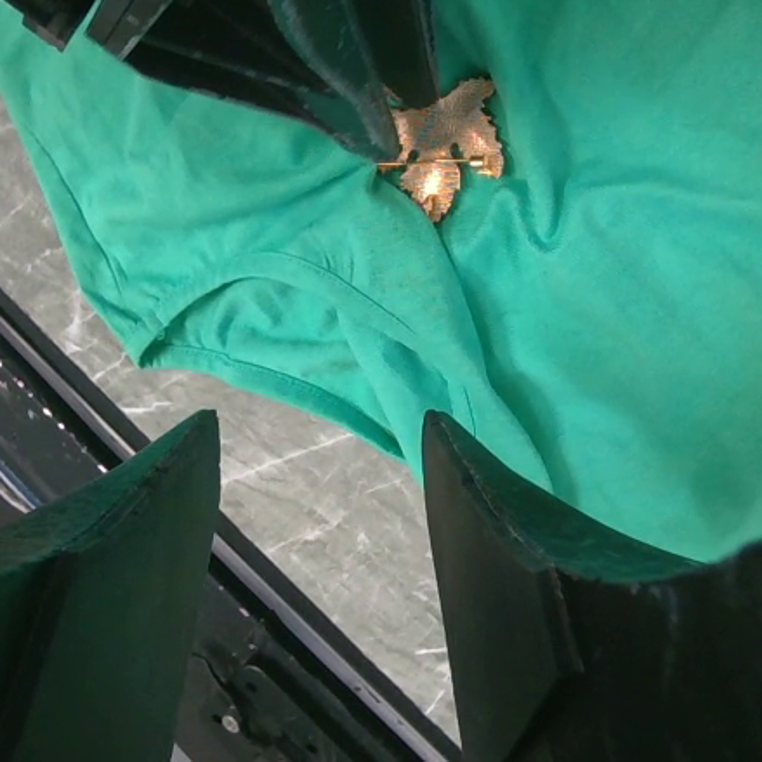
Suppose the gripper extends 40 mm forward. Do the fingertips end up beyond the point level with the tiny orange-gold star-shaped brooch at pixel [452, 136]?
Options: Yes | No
No
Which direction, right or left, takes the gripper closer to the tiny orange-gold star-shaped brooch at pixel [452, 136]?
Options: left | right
right
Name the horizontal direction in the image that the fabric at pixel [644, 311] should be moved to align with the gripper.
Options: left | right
left
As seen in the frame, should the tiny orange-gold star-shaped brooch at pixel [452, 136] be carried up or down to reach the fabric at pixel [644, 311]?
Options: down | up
down
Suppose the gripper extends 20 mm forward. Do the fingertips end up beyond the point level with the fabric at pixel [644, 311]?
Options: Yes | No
No
